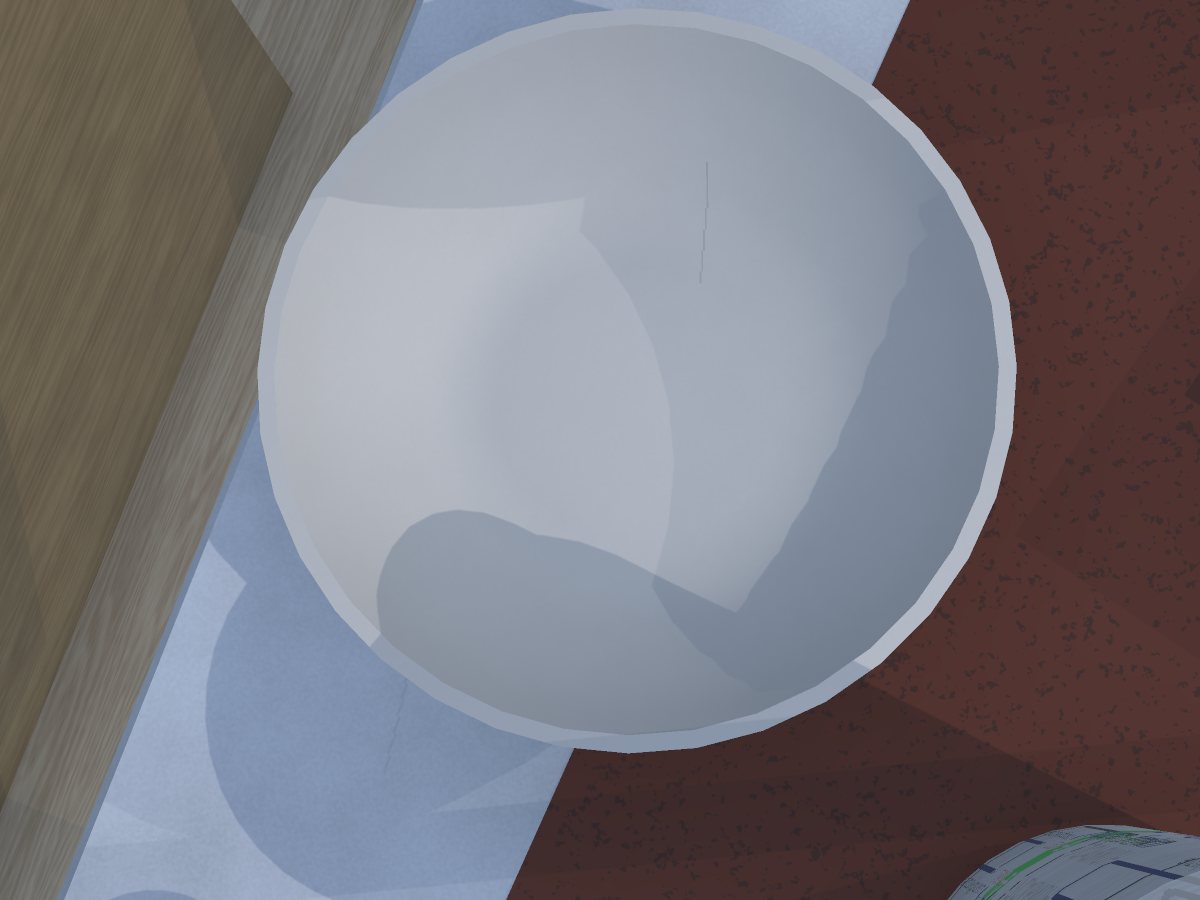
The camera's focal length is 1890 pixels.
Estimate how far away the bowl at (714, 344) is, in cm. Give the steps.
Real span ~ 13.0 cm
Endpoints: (293, 539), (980, 222)
Span in the image = sqrt((980 - 293)**2 + (539 - 222)**2) = 757 px
Distance = focal length * real span / span in the image = 1890 * 13.0 / 757 = 32.5 cm
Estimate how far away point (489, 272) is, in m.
0.358
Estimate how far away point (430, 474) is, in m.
0.351
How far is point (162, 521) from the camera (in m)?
1.198
